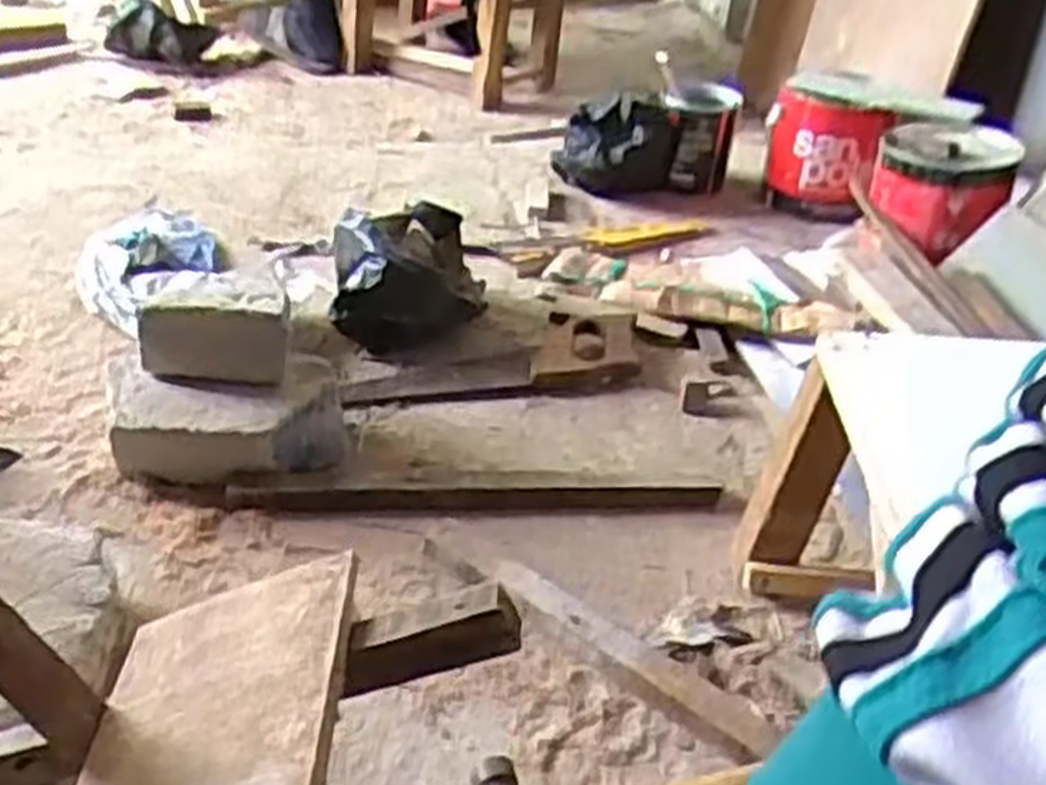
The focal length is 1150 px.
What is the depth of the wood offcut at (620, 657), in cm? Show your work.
Edge pixels: (423, 538), (770, 748)
Physical size ≈ 30.7 cm
Apparent size = √((770 - 423)² + (748 - 538)²) = 406 px
Distance from the camera = focal length · physical size / apparent size = 1150 · 30.7 / 406 = 87.0 cm
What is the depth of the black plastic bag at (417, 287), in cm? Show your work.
Edge pixels: (330, 306), (486, 305)
Physical size ≈ 16.6 cm
Apparent size = √((486 - 330)² + (306 - 305)²) = 156 px
Distance from the camera = focal length · physical size / apparent size = 1150 · 16.6 / 156 = 122.4 cm
